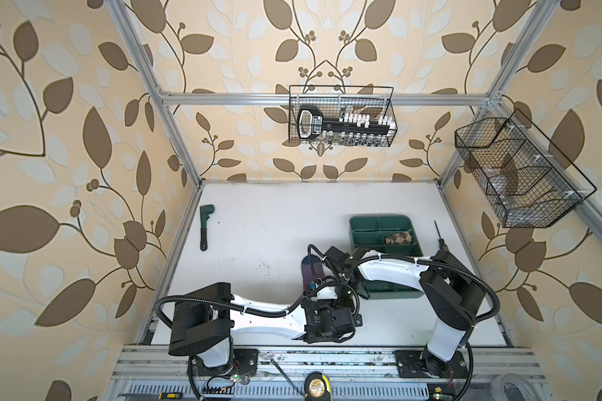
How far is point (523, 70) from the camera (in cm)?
81.8
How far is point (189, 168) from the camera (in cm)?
118.4
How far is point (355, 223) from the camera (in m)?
1.015
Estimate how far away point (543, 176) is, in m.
0.698
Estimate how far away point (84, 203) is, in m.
0.642
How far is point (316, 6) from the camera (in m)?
0.736
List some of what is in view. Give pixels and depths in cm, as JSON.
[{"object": "yellow black tape measure", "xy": [317, 390], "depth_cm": 68.1}, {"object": "green pipe wrench black handle", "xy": [204, 209], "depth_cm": 110.4}, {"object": "black socket set holder", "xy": [311, 124], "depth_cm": 85.1}, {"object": "aluminium base rail", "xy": [281, 372], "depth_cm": 73.5}, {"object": "small yellow black screwdriver", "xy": [161, 395], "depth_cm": 69.4}]
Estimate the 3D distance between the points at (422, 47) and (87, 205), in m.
1.061
